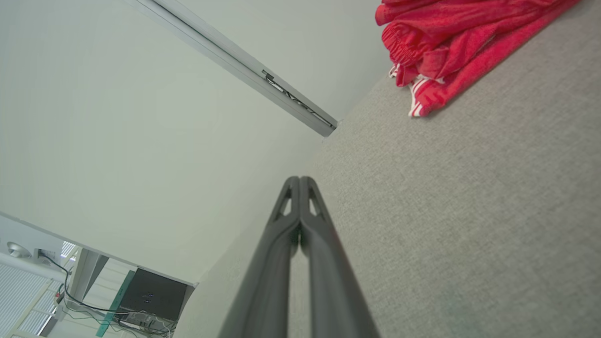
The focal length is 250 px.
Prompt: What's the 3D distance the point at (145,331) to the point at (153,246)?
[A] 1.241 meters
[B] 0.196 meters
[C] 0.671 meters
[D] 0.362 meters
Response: A

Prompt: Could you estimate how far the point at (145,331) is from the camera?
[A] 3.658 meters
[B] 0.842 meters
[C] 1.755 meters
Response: C

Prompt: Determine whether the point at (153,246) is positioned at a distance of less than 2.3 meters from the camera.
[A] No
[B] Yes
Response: B

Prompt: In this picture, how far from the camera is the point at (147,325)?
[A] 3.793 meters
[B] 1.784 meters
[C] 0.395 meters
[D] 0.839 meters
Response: B

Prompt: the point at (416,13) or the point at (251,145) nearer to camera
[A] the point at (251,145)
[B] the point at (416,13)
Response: B

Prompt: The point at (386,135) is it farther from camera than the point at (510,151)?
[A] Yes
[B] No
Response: A

